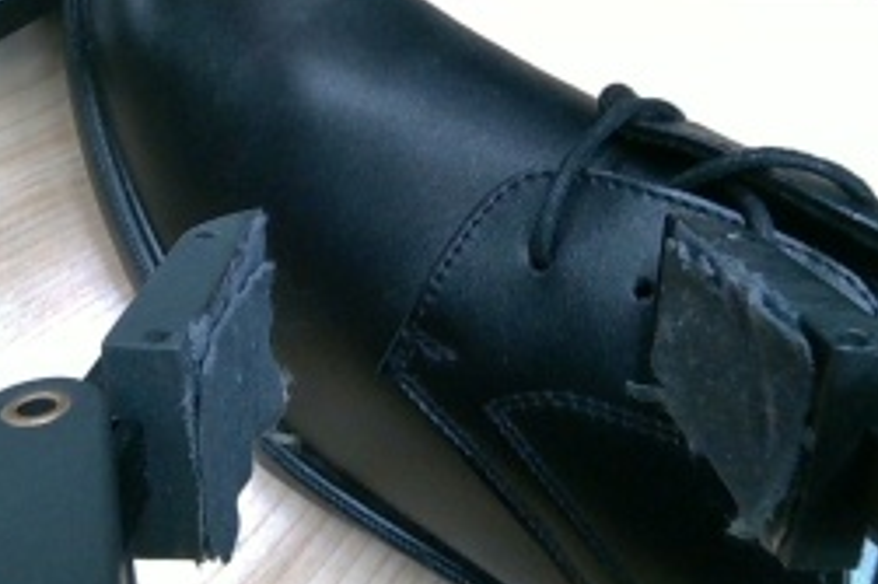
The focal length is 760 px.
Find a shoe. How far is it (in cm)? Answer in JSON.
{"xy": [526, 319], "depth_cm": 12.5}
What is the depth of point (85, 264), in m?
0.18
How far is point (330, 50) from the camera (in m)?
0.15
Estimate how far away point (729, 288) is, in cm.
8.3
